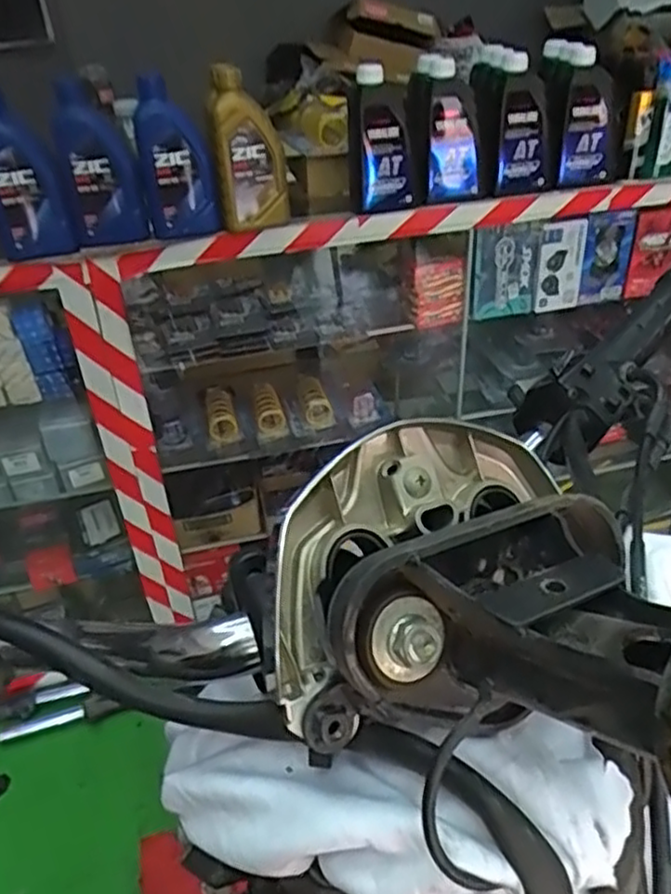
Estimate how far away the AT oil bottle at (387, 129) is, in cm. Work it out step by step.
Edges: (368, 61), (388, 211)
Real size ≈ 25.2 cm
Size in pixels = √((388 − 368)² + (211 − 61)²) = 151 px
Focal length ≈ 710 px
Distance = focal length × real size ÷ size in pixels = 710 × 25.2 ÷ 151 = 118.5 cm
